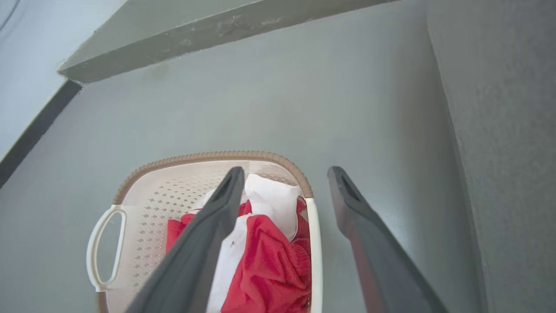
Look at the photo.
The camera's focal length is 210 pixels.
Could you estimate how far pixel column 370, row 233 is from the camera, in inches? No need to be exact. Close to 3 in.
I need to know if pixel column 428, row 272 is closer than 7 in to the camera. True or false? False.
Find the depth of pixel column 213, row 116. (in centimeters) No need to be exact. Somewhere near 46 cm.
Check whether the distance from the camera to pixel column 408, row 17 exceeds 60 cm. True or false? False.
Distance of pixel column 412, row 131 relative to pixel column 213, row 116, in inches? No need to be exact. Approximately 15 in.
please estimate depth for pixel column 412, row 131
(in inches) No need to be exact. Depth: 13 in.
